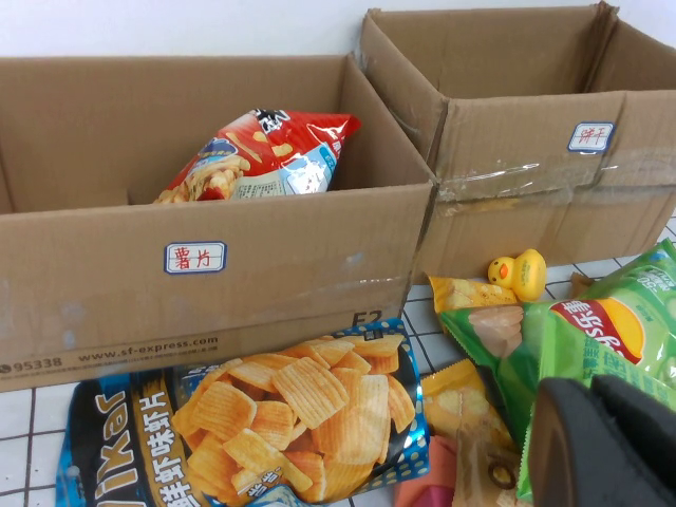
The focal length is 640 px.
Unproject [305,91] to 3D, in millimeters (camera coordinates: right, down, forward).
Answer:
(-26, -159, 597)

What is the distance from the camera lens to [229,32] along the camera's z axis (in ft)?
1.88

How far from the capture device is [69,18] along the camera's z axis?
0.53 metres

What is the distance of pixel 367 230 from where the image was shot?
44.1 centimetres

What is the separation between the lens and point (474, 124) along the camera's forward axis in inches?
18.41

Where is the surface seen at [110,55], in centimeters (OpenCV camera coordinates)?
(-19.3, -17.8, 55.6)

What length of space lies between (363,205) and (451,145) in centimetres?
9.8

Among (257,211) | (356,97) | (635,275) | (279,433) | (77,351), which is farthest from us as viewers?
(356,97)

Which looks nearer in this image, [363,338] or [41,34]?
[363,338]

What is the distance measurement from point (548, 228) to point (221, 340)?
0.31 metres

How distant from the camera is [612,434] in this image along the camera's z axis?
8.9cm

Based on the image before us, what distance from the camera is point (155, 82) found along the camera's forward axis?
0.55m

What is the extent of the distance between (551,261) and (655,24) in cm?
31.1

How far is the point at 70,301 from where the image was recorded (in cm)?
40.6

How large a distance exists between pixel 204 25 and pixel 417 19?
19.5 centimetres

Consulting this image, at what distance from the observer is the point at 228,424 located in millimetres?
383

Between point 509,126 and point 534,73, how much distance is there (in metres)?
0.23

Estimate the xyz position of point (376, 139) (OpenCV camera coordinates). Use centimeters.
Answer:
(3.5, -10.1, 52.6)

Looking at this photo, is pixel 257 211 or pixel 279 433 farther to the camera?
pixel 257 211

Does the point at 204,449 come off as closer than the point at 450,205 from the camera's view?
Yes

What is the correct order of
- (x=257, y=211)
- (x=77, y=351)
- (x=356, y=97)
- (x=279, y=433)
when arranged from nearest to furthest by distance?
1. (x=279, y=433)
2. (x=257, y=211)
3. (x=77, y=351)
4. (x=356, y=97)

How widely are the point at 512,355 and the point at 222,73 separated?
34.1 centimetres

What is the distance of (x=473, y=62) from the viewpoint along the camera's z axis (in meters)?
0.64
